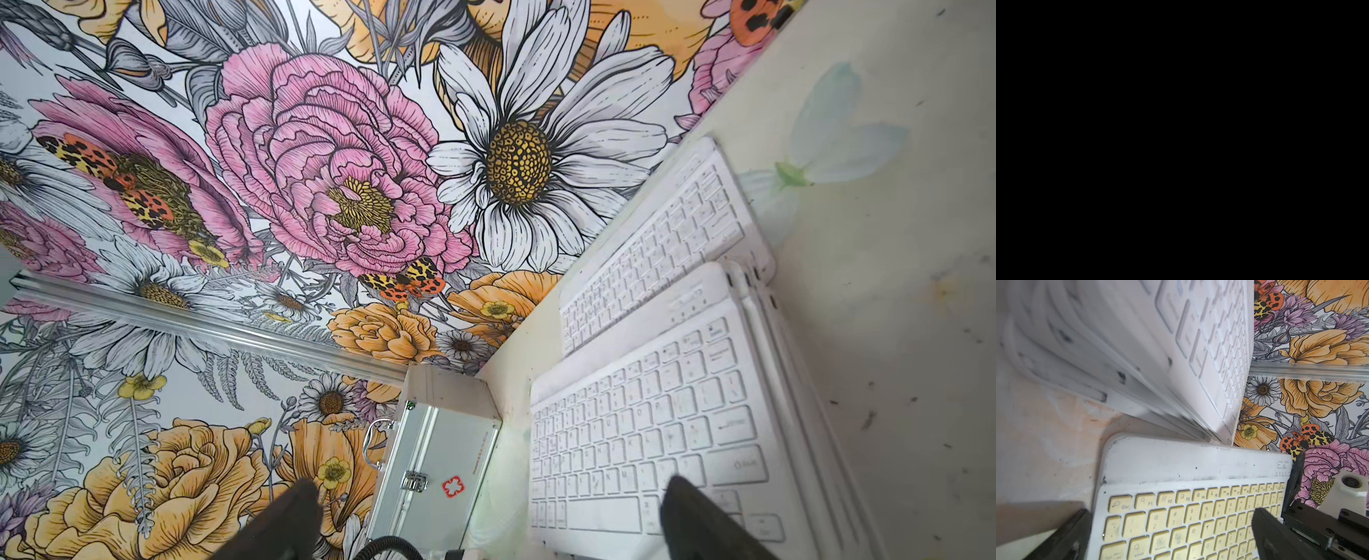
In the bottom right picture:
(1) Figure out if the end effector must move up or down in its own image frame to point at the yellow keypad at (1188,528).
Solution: Down.
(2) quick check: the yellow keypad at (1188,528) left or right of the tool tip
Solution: Right.
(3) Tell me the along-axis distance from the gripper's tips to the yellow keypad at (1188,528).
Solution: Approximately 29 millimeters.
